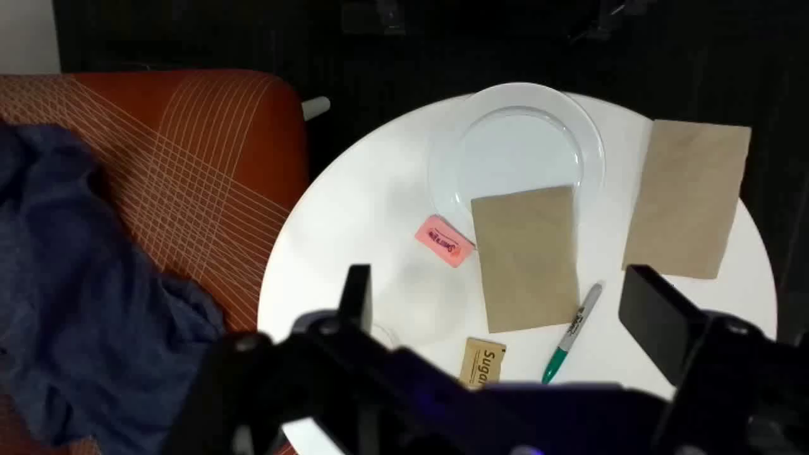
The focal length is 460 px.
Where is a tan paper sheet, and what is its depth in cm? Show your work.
Location: (524, 259)
Edge pixels: (480, 266), (575, 253)
Size in pixels = √((575 - 480)² + (266 - 253)²) = 96 px
Real size ≈ 10.4 cm
Distance from the camera = focal length × real size / size in pixels = 460 × 10.4 / 96 = 49.8 cm
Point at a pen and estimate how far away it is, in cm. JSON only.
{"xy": [572, 333], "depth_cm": 53.1}
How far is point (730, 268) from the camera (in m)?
0.510
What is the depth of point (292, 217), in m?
0.525
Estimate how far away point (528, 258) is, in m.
0.515
